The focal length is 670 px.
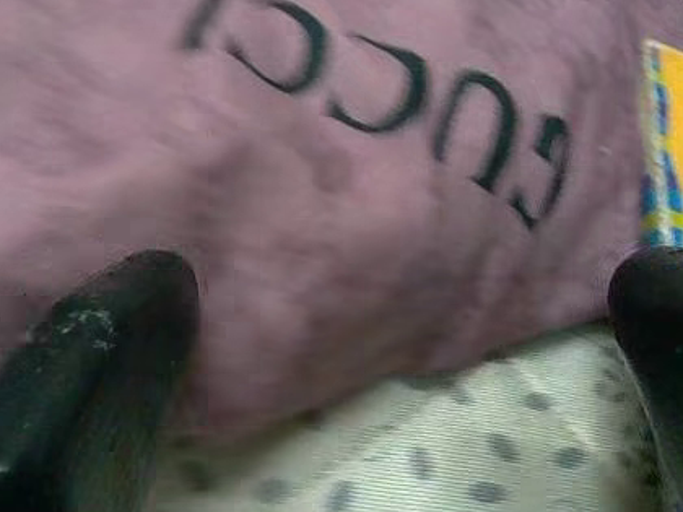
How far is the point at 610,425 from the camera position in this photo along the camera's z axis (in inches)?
6.11

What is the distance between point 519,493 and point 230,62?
109mm

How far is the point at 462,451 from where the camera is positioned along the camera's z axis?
150 millimetres

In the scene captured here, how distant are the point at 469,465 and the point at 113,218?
9.6cm

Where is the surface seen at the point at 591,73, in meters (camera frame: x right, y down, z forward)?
(0.057, -0.041, 0.146)

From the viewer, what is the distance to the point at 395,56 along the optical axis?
12.5cm

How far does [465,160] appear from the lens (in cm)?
12.4

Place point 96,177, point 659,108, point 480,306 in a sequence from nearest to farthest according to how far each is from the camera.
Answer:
point 96,177, point 480,306, point 659,108

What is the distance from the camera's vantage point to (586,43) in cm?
14.9

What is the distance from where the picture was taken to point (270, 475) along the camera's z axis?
141 millimetres

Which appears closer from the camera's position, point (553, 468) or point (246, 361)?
point (246, 361)

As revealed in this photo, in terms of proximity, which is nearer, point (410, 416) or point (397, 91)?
point (397, 91)

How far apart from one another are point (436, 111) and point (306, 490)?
0.083 m

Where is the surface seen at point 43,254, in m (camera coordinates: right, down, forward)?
(-0.041, 0.000, 0.091)

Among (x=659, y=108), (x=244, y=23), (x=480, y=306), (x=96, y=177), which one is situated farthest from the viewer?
(x=659, y=108)

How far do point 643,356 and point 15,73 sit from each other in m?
0.105

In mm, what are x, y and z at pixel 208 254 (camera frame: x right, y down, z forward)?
(-21, 0, 103)

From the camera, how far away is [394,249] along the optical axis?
117 mm

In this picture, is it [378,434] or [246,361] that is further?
[378,434]

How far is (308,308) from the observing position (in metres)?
0.111

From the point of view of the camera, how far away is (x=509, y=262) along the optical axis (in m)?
0.137

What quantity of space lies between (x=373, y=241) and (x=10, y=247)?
0.183 feet

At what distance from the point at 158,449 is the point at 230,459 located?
5.1 cm
